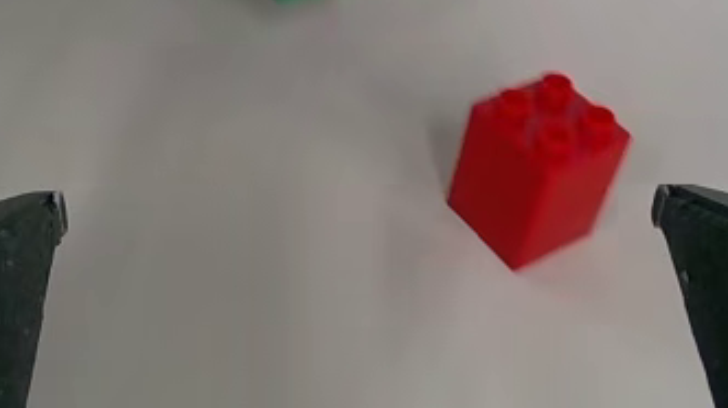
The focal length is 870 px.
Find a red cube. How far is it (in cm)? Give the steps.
Pixel: (544, 150)
Edge pixels: (473, 227), (594, 106)
Size in the image = √((594 - 473)² + (227 - 106)²) = 171 px
Real size ≈ 4.7 cm
Distance = focal length × real size / size in the image = 870 × 4.7 / 171 = 23.9 cm
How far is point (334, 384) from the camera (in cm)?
20.1
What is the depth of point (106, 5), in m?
0.307
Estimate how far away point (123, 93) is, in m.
0.273
